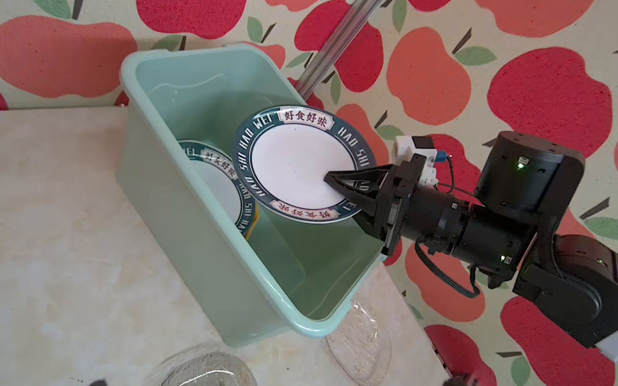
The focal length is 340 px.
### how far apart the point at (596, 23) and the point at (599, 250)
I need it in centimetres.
39.6 centimetres

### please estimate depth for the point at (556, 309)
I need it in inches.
11.9 inches

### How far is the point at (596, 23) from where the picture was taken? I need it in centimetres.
54.6 centimetres

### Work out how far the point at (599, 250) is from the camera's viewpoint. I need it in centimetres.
32.0 centimetres

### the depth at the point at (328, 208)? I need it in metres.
0.400 metres

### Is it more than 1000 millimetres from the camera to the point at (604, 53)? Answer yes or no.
No

